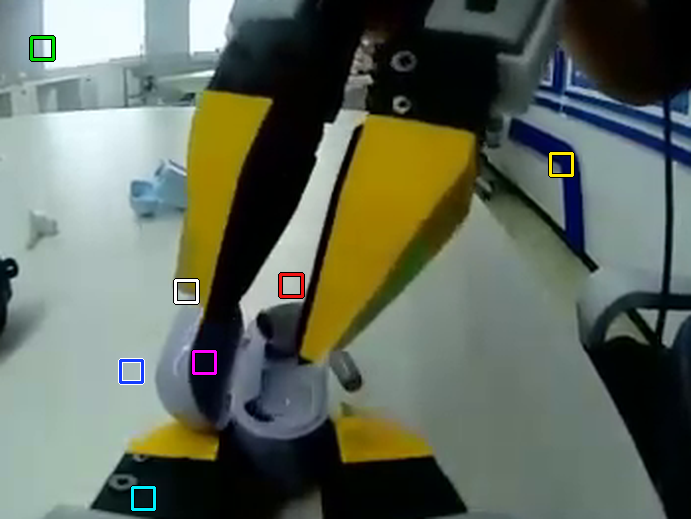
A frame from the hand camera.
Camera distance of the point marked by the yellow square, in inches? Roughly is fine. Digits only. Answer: 85
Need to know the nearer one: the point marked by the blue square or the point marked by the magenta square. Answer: point marked by the magenta square
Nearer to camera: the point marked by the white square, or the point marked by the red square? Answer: point marked by the white square
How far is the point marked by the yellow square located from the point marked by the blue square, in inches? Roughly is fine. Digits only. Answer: 99
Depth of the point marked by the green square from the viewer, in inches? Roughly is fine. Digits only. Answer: 150
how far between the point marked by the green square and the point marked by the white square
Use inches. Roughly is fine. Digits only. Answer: 236
